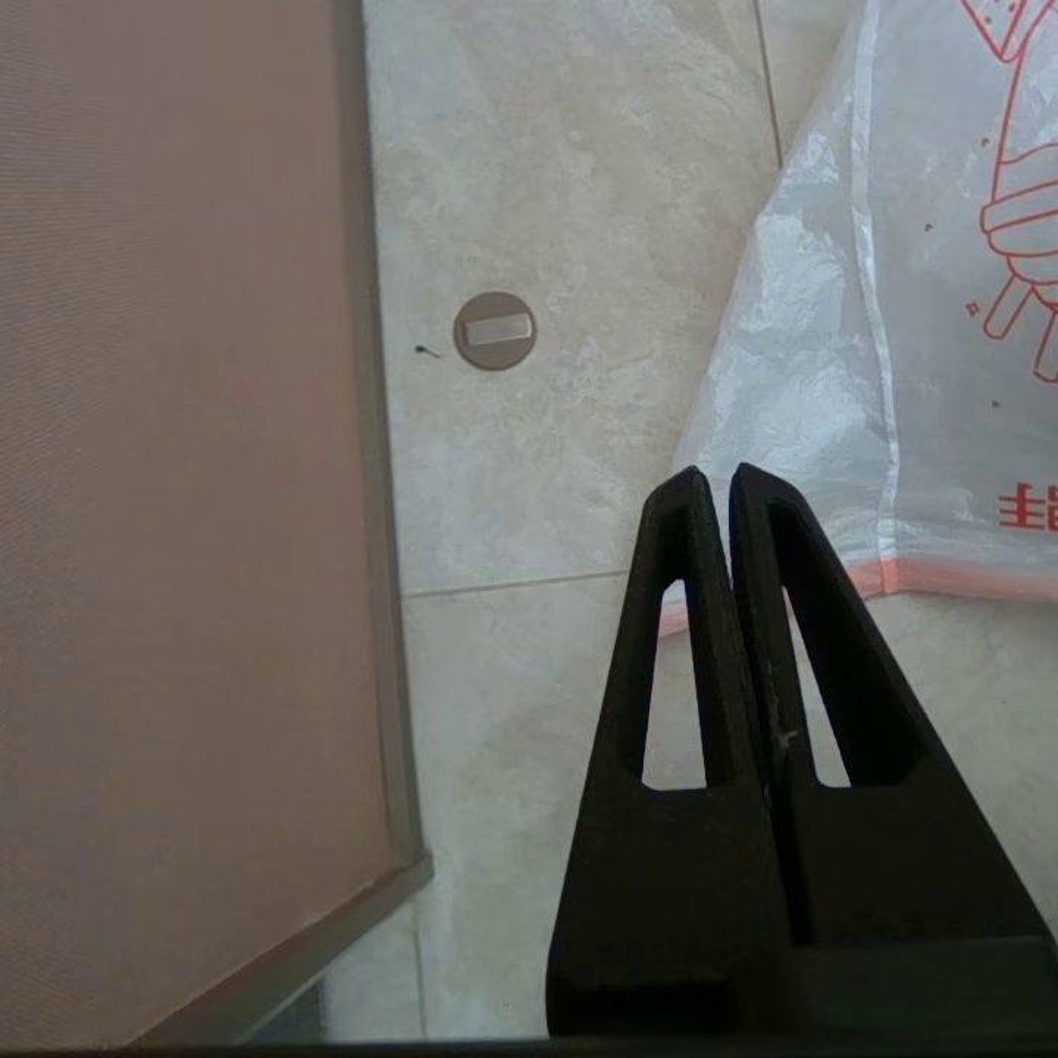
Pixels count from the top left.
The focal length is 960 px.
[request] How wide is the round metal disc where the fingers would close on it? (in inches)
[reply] Approximately 2.3 inches.
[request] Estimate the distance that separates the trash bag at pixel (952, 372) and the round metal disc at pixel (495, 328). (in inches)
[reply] Approximately 12.6 inches.
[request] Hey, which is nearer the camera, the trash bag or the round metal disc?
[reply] The trash bag.
